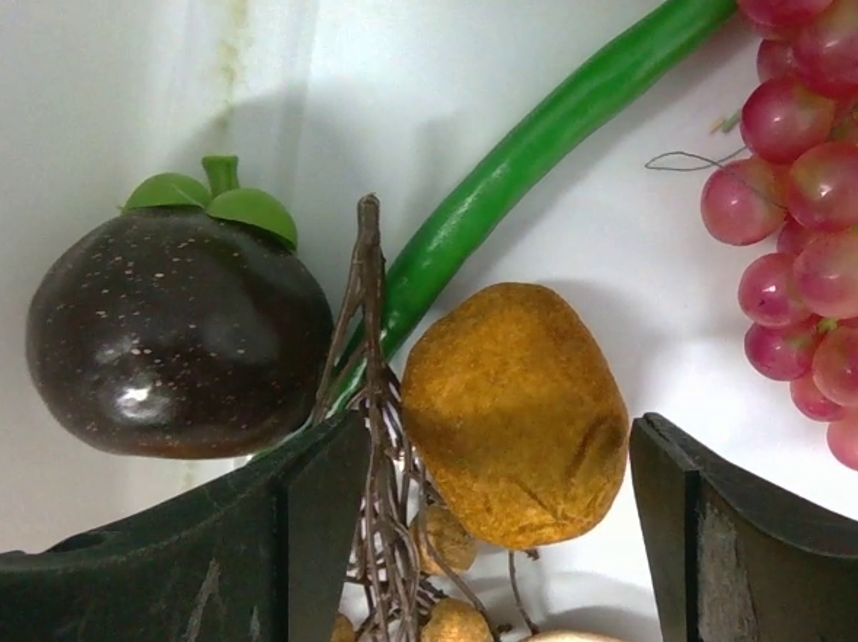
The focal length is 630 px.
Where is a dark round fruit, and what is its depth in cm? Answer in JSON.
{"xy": [181, 321], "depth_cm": 12.8}
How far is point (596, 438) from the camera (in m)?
0.146
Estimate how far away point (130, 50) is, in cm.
15.5
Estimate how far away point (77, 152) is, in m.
0.146
